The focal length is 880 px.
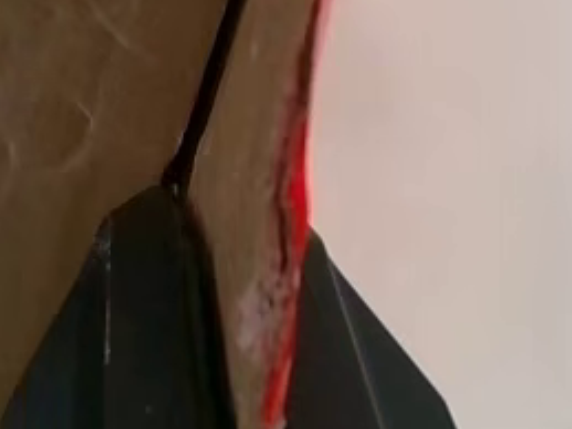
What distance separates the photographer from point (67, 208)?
0.326ft

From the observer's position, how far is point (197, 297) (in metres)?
0.08

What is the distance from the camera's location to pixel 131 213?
9.0 centimetres

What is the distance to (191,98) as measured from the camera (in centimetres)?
10.1

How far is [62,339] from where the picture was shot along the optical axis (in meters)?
0.07

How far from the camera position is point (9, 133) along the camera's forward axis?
10.1cm

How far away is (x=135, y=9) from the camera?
10.1 cm

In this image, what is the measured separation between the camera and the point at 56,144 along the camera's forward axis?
10.0 centimetres

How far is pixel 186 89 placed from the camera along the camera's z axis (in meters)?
0.10
